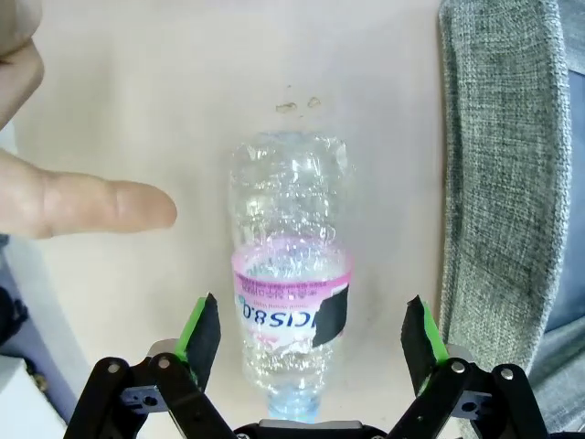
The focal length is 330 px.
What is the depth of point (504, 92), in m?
0.113
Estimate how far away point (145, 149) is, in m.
0.160
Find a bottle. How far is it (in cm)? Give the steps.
Position in the image: (291, 264)
Edges: (234, 277), (350, 276)
Size in pixels = √((350 - 234)² + (277 - 276)²) = 116 px
Physical size ≈ 5.0 cm
Depth = focal length × physical size / size in pixels = 330 × 5.0 / 116 = 14.2 cm
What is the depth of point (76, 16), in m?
0.131
